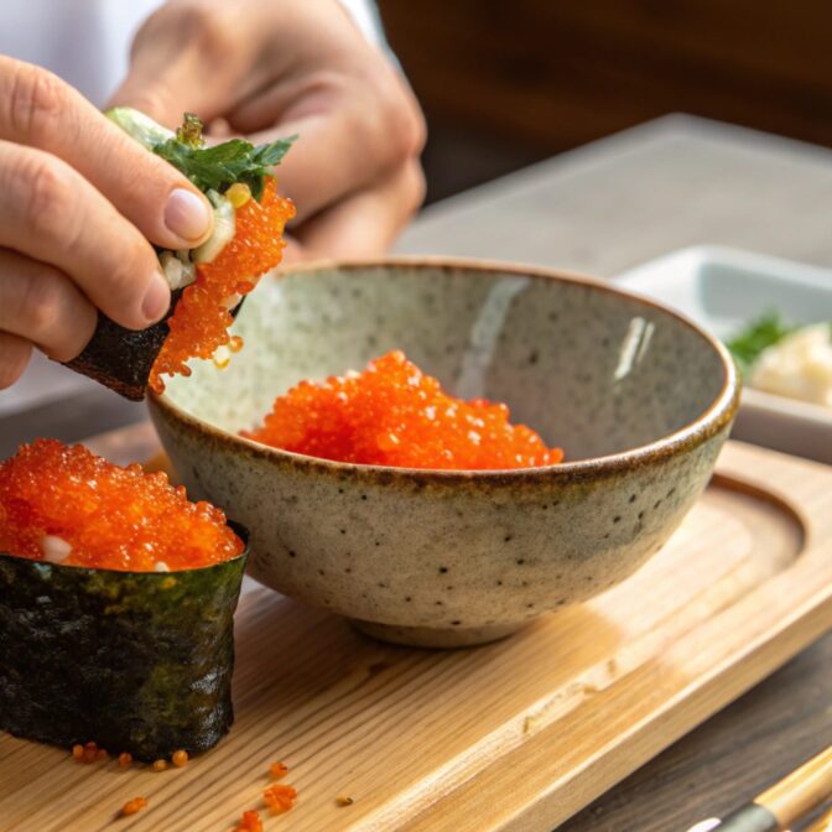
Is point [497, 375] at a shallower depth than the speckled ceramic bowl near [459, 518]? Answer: no
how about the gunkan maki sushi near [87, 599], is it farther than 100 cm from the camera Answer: no
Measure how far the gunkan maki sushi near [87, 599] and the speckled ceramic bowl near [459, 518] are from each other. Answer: Just about 8.6 cm.
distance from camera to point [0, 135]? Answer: Somewhere near 45.8 cm.
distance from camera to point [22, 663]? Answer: Estimated at 49.8 cm.
